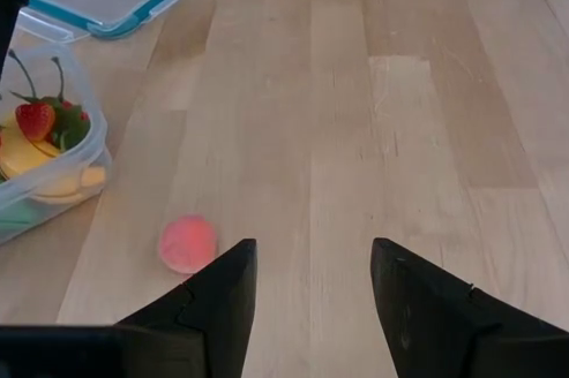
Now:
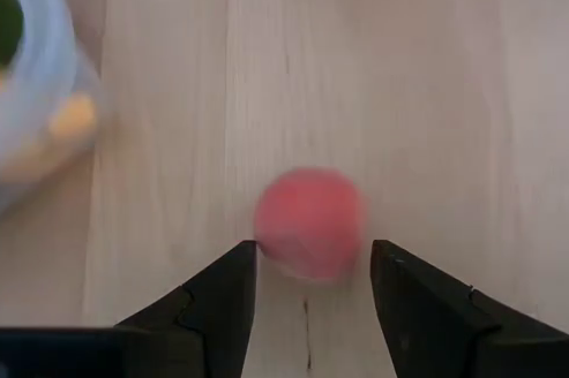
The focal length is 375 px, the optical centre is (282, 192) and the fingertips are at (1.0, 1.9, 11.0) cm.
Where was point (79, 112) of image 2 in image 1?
[97, 175]
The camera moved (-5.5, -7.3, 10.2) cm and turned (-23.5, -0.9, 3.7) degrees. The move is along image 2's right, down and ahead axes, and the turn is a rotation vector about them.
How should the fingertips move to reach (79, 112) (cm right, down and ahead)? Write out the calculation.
Match in image 1: (97, 175)
Lens distortion: small
Without the rotation = (97, 175) rotated by (23.5, 0.9, -3.7) degrees = (79, 23)
Parallax in y = 23 - 112 = -89 px
Pixels from centre = 23 - 192 = -169 px
Depth = (focal length * move down - pixels from centre * move ahead) / parallax = (375 * (-7.3) - (-169) * 10.2) / (-89) = (-2737.5 - (-1723.8)) / (-89) = -1013.7 / (-89) = 11.4 cm
Right of the camera = (x - centre x) * depth / focal length = (79 - 282) * 11.4 / 375 = -6.2 cm
Down from the camera = (y - centre y) * depth / focal length = (112 - 192) * 11.4 / 375 = -2.4 cm
From the fingertips = (right, down, depth) - fingertips = (-6.2, -2.4, 11.4) - (1.0, 1.9, 11.0) = (-7.2, -4.3, 0.4) cm
Between the fingers? no
